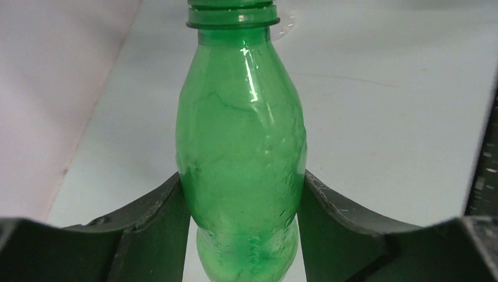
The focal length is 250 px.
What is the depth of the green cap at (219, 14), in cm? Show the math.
Actual span ≈ 2.9 cm
Edges: (188, 14), (276, 14)
Apparent span = 276 - 188 = 88 px
Depth = focal length * actual span / apparent span = 250 * 2.9 / 88 = 8.2 cm
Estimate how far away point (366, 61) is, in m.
0.357
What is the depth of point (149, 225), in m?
0.078
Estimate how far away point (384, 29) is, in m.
0.358
